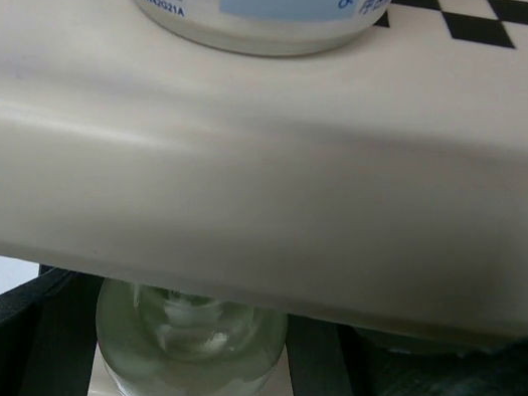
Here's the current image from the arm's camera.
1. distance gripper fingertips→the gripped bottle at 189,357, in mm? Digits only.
43
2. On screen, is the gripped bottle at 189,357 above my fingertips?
no
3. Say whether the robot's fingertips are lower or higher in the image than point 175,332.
higher
